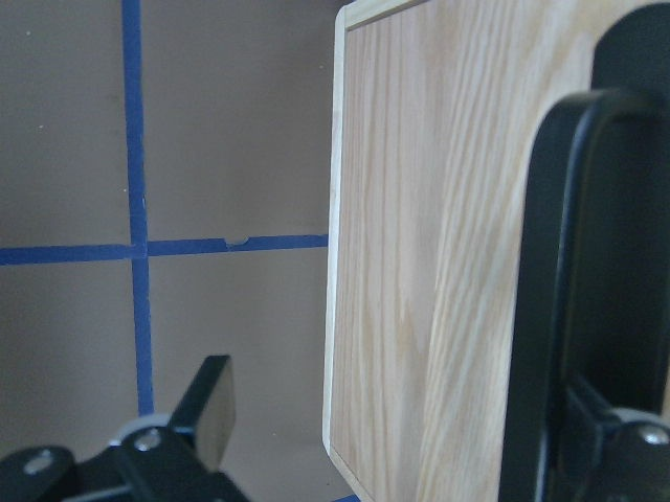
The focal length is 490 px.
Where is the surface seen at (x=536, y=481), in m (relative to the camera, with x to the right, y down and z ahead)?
(0.051, 0.062, 0.130)

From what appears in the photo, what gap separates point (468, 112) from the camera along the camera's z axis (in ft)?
0.72

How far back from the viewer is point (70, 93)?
0.27 m

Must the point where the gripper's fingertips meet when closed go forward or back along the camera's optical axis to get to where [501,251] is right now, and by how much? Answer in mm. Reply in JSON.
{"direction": "forward", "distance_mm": 47}

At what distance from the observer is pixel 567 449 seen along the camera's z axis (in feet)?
0.39

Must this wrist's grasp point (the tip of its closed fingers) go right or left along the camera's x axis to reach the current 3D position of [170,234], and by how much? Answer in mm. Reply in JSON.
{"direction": "left", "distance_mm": 122}

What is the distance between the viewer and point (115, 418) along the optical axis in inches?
12.72

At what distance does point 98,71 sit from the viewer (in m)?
0.28

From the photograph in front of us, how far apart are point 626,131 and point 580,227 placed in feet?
0.09

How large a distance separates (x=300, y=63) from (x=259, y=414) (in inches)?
10.03

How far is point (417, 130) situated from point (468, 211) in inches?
2.30

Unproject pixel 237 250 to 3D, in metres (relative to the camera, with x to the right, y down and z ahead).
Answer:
(-0.072, 0.001, 0.334)

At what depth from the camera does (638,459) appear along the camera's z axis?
0.304ft

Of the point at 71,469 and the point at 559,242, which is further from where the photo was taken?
the point at 559,242

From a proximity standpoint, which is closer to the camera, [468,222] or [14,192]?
[468,222]

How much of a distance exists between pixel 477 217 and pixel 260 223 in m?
0.17

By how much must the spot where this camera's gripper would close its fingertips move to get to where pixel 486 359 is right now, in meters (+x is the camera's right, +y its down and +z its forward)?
(0.052, 0.010, 0.059)

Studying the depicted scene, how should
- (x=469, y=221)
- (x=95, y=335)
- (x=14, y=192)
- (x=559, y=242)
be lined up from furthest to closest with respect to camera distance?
(x=95, y=335) > (x=14, y=192) > (x=469, y=221) > (x=559, y=242)

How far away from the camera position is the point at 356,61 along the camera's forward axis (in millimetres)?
309

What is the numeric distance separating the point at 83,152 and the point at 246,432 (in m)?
0.23

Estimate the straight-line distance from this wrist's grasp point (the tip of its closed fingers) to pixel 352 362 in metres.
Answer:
0.18

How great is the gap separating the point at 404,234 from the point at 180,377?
0.19 meters

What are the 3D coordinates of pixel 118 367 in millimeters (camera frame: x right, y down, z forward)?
(-146, 77, 317)

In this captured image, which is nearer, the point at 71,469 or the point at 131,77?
the point at 71,469

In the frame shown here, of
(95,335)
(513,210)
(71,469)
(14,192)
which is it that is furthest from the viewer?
(95,335)

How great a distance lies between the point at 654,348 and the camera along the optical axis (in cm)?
13.4

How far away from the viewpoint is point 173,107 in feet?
0.97
